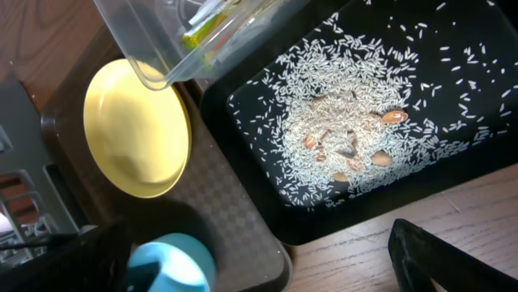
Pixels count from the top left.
If only the left half of the picture were kept, would the yellow plate seen at (135, 118) be cropped out? Answer: no
Suppose the yellow plate seen at (135, 118) gets bumped rightward in the photo. Does that move it toward the centre? Answer: yes
